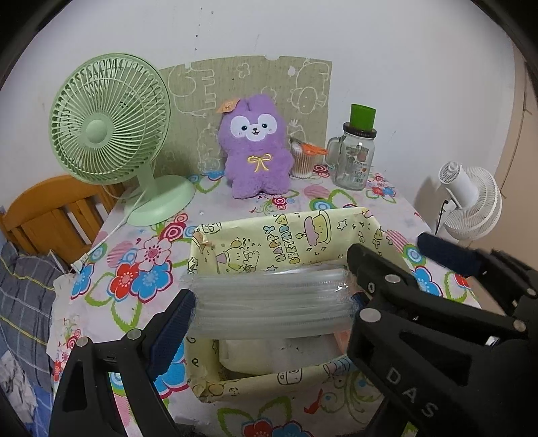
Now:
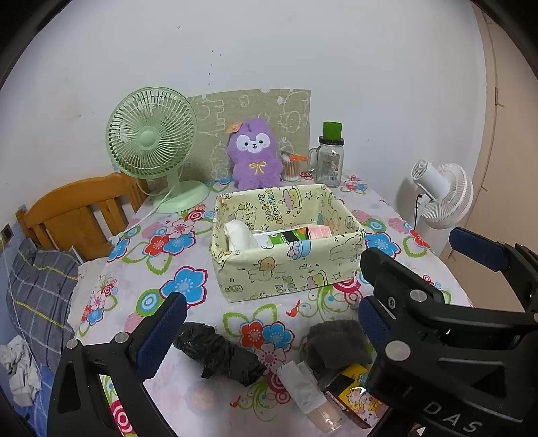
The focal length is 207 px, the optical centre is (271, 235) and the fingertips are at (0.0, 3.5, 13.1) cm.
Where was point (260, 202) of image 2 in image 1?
[266, 237]
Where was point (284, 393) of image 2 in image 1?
out of view
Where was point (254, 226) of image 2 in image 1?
[255, 268]
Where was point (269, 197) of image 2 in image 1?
[282, 229]
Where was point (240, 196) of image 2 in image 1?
[234, 229]
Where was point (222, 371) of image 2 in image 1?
out of view
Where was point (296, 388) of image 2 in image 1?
out of view
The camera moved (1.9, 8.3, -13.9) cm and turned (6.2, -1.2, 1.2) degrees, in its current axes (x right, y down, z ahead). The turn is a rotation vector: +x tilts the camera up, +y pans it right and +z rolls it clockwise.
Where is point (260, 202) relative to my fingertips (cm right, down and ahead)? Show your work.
Same point in image 1: (266, 237)
Lens distortion: small
Without the rotation = (266, 237) rotated by (-6.2, 1.2, -1.2) degrees = (271, 260)
Parallax in y = 260 - 202 = 58 px
Pixels from centre = 260 - 235 = 25 px
Depth = (focal length * move down - pixels from centre * move ahead) / parallax = (207 * 8.3 - 25 * (-13.9)) / 58 = (1718.1 - (-347.5)) / 58 = 2065.6 / 58 = 35.6 cm
Right of the camera = (x - centre x) * depth / focal length = (260 - 271) * 35.6 / 207 = -1.9 cm
Down from the camera = (y - centre y) * depth / focal length = (202 - 235) * 35.6 / 207 = -5.7 cm
From the fingertips = (right, down, depth) - fingertips = (-1.9, -5.7, 35.6) - (0.0, 3.5, 13.1) = (-1.9, -9.2, 22.5) cm
Between the fingers? no
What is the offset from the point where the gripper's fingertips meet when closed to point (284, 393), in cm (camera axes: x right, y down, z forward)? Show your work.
Same point in image 1: out of view, so can't triangulate
Depth by eye: about 18.1 cm
Right of the camera: about 1.5 cm
Down from the camera: about 17.7 cm
From the fingertips = (right, down, depth) - fingertips = (1.5, 17.7, 18.1) - (0.0, 3.5, 13.1) = (1.5, 14.2, 5.0) cm
Between the fingers? no
